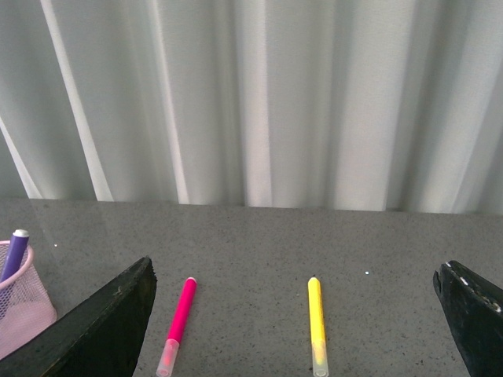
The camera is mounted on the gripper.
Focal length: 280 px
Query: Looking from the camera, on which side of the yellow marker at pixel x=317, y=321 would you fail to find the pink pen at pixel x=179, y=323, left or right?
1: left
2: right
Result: 2: right
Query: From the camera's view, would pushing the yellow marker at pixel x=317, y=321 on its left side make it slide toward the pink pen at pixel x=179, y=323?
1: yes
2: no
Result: 2: no
